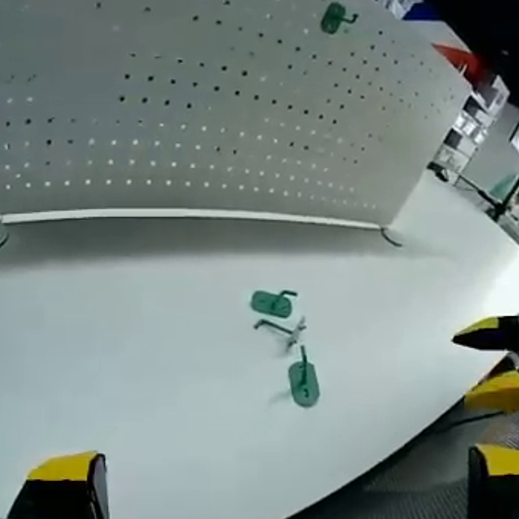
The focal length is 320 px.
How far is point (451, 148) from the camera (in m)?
3.85
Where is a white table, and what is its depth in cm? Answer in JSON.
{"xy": [25, 383], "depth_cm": 18.6}
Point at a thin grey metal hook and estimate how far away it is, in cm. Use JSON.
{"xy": [292, 335], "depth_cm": 32.4}
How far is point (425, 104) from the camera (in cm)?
43.7
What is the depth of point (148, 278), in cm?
31.5
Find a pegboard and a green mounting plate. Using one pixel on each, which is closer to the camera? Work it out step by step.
Pegboard: pixel (176, 93), depth ≈ 28.4 cm
Green mounting plate: pixel (272, 301), depth ≈ 35.2 cm
Compare the depths: 28.4 < 35.2
Closer: pegboard
